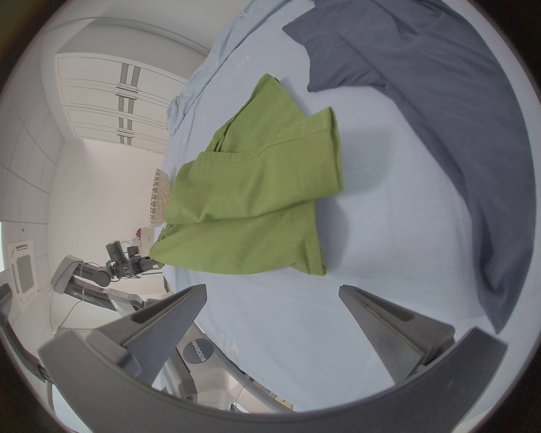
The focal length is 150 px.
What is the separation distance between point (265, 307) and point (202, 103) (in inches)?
25.99

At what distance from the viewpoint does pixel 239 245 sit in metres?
0.151

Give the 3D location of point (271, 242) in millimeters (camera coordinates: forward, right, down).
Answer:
(131, 1, 24)

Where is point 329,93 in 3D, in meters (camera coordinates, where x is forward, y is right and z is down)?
(0.113, 0.059, -0.122)

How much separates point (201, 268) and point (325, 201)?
7.33 inches

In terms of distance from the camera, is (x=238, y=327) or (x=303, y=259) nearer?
(x=303, y=259)

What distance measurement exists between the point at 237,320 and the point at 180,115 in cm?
103.9

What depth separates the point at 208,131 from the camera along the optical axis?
32.0 centimetres

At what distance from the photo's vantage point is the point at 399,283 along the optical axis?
0.071m

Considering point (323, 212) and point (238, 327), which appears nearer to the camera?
point (323, 212)

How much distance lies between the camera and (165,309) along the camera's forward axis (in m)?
0.051

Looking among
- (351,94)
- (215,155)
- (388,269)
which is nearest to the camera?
(388,269)

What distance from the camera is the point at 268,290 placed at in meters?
0.145

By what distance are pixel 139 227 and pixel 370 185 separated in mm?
3621

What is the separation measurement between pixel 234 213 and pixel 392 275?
0.152m

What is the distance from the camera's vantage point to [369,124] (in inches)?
3.51

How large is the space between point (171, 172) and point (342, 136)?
2.573 ft

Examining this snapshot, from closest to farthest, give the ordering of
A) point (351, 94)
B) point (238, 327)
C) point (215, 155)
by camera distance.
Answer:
point (351, 94) < point (238, 327) < point (215, 155)

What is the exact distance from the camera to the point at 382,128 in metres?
0.082

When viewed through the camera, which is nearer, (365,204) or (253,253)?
(365,204)

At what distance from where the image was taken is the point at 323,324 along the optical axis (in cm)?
10.1

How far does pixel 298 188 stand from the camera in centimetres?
10.5

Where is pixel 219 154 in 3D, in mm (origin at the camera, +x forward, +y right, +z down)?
(215, -82, -98)
